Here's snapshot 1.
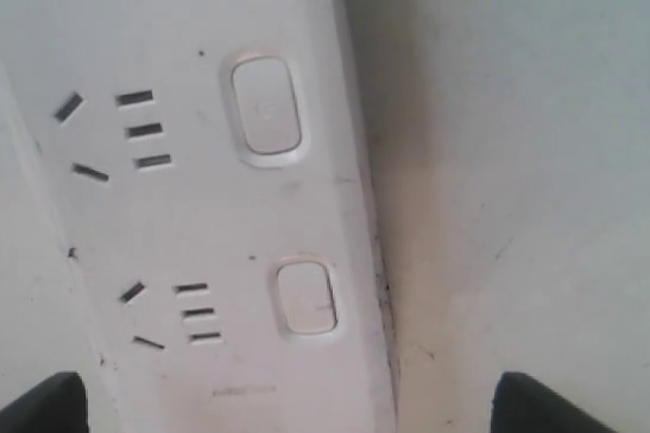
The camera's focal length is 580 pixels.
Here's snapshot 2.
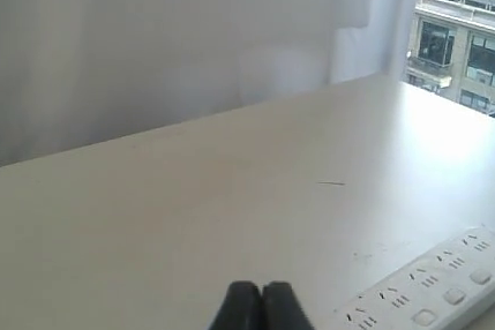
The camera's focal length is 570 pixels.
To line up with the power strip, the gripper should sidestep right.
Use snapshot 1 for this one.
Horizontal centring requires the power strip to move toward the right.
